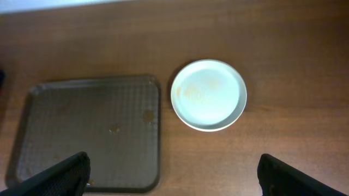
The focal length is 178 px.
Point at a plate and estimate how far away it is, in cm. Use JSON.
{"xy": [209, 95], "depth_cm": 47.2}
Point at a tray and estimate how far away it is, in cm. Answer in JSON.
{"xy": [86, 130], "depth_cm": 48.1}
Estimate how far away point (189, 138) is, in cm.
44.4
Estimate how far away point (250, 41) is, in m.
0.518
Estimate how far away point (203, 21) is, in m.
0.562
